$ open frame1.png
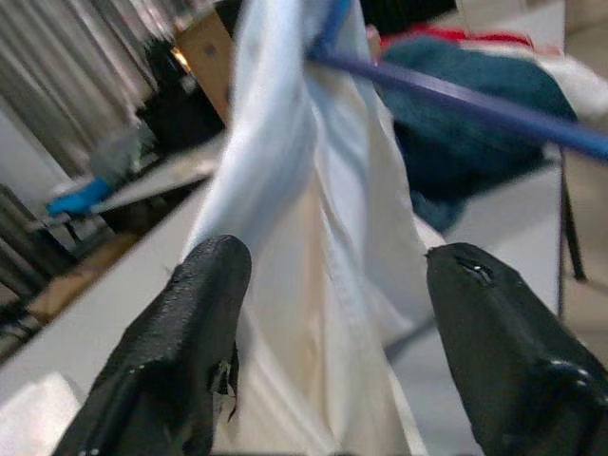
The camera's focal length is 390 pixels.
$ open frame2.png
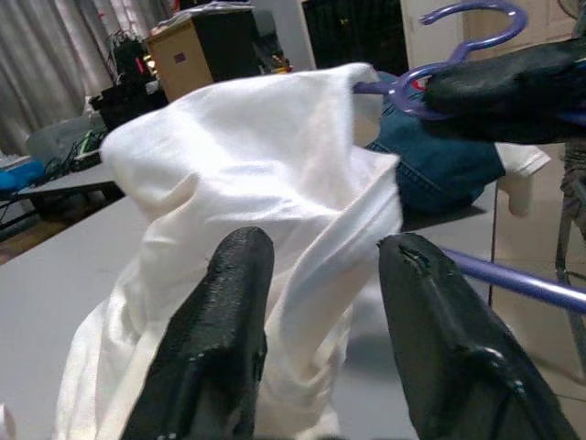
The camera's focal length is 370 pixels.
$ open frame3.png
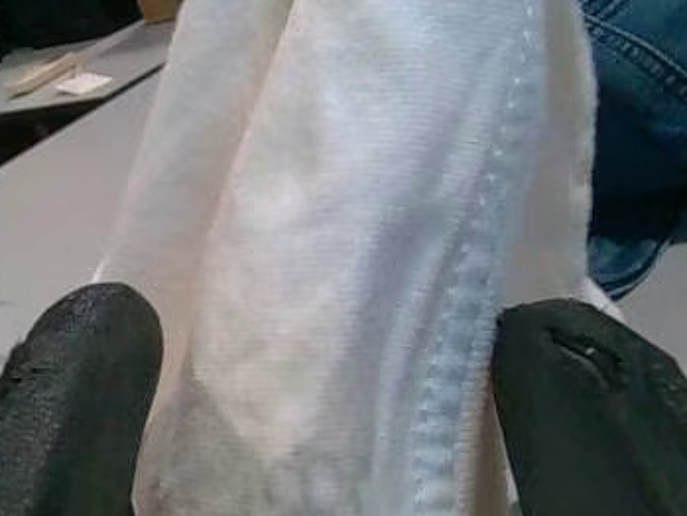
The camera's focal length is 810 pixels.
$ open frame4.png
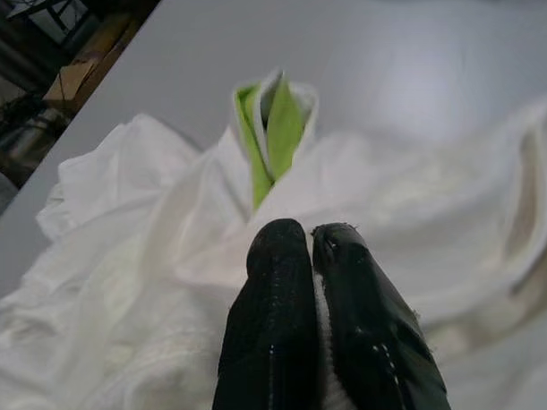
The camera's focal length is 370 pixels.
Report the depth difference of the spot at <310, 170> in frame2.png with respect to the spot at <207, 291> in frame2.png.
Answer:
8.5 cm.
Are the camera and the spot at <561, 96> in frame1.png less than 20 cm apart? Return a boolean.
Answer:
False
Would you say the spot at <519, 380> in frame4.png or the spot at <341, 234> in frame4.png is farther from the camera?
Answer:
The spot at <519, 380> in frame4.png.
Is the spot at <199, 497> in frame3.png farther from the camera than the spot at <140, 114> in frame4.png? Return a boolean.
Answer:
False
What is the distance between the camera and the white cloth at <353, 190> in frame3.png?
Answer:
9.5 cm.
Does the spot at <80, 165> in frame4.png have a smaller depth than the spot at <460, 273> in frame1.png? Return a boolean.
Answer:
False
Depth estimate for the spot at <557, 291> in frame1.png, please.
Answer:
24.1 cm.
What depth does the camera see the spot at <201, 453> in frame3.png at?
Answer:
9.4 cm.
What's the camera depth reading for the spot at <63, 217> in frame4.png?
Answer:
37.1 cm.
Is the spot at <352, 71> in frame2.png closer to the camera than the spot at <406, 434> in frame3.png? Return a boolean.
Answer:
False
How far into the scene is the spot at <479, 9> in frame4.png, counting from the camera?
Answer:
24.6 cm.
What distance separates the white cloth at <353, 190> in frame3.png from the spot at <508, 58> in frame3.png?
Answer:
2.6 cm.
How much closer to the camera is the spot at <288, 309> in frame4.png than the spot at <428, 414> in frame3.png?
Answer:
3.4 cm.
